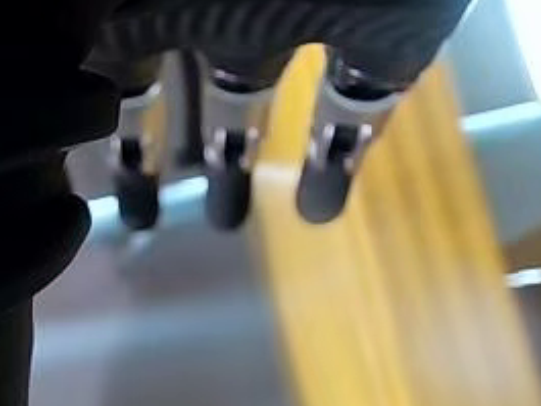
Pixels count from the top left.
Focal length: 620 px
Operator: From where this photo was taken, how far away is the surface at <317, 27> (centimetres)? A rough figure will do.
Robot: From the viewpoint of this photo, the surface at <317, 27> is 10 cm away.
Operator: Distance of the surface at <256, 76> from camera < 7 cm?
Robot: No.
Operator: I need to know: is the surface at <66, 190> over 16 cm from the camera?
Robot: No.
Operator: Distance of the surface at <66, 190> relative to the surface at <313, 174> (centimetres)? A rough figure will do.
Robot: The direct distance between the surface at <313, 174> and the surface at <66, 190> works out to 11 cm.
